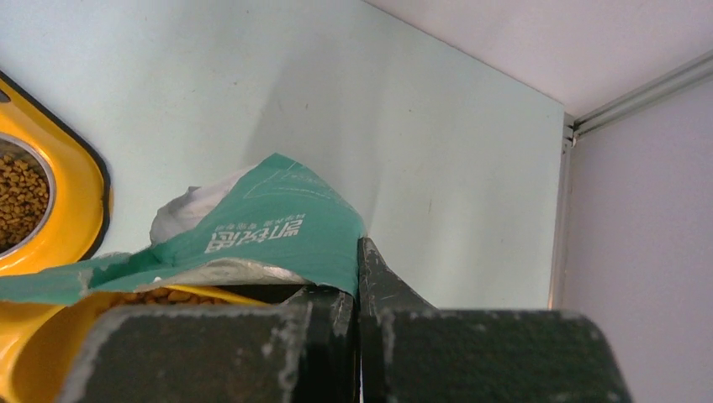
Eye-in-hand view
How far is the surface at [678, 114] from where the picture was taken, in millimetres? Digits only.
584

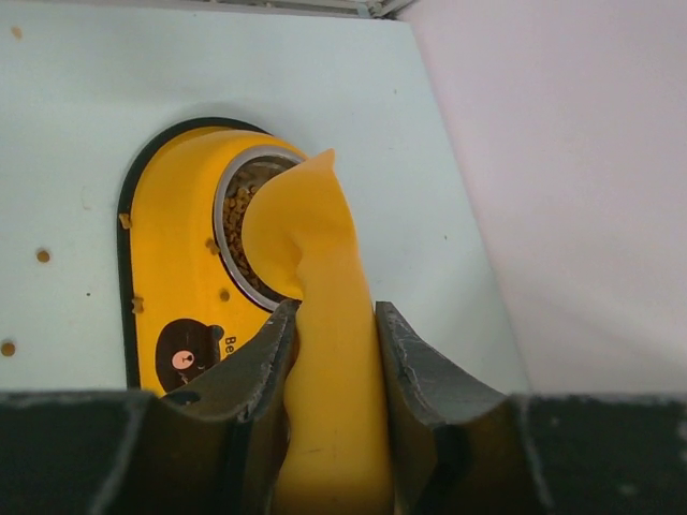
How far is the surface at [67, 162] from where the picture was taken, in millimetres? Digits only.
291

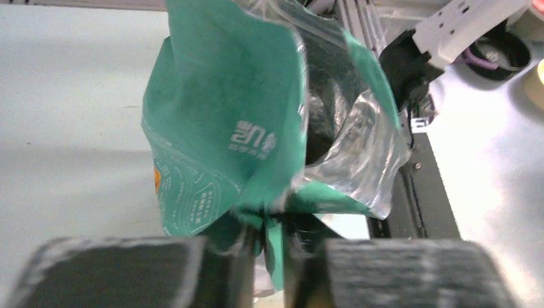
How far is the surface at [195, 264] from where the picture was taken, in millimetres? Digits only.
38

